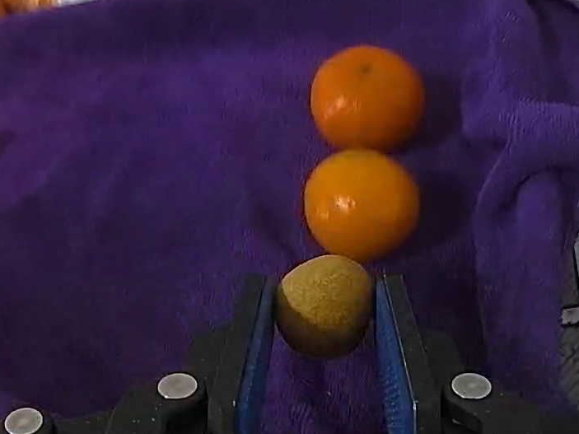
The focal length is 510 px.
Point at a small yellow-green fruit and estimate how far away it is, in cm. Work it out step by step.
Location: (324, 297)
Edges: (318, 358), (328, 254)
Size in the image = sqrt((328 - 318)^2 + (358 - 254)^2) = 104 px
Physical size ≈ 2.4 cm
Depth = focal length * physical size / size in the image = 510 * 2.4 / 104 = 11.8 cm
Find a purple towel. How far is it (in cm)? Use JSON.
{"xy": [151, 145], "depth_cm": 21.0}
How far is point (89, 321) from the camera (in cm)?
15.7
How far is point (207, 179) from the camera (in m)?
0.192
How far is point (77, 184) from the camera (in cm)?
20.2
